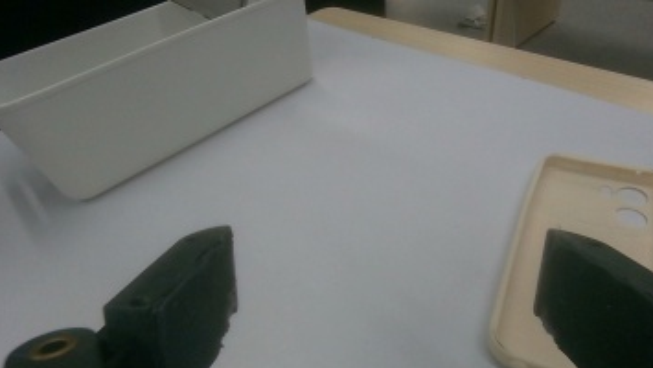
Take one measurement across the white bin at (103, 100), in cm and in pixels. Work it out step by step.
Actual span ≈ 25.6 cm
Opposite edges: (13, 140), (306, 36)
Span in pixels = √((306 − 13)² + (140 − 36)²) = 311 px
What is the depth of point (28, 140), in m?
0.281
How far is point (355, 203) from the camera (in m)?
0.291
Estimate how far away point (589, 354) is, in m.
0.080
